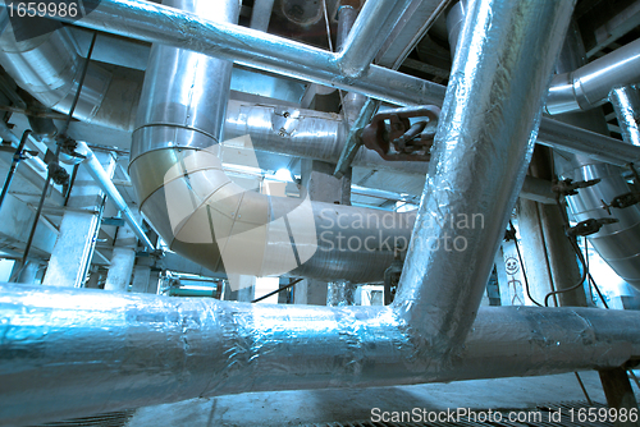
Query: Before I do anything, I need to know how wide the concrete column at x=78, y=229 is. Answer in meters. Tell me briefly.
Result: Around 0.37 m across.
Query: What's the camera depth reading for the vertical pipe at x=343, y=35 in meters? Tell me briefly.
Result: It's roughly 2.94 m from the lens.
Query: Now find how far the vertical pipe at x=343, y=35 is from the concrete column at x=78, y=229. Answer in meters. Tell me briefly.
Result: Somewhere around 3.24 m.
